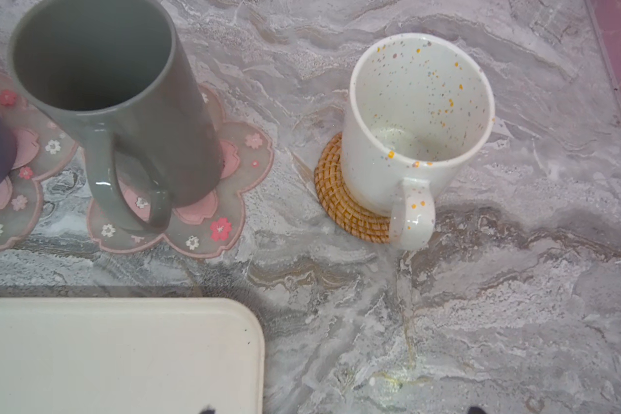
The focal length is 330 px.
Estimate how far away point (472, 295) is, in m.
0.271
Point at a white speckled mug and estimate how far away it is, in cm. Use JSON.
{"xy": [415, 118], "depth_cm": 27.5}
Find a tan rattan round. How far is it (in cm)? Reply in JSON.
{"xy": [344, 201], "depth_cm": 28.0}
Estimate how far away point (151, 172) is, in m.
0.210
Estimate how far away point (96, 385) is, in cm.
22.6
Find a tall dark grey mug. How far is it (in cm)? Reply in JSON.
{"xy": [118, 88], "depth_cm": 22.9}
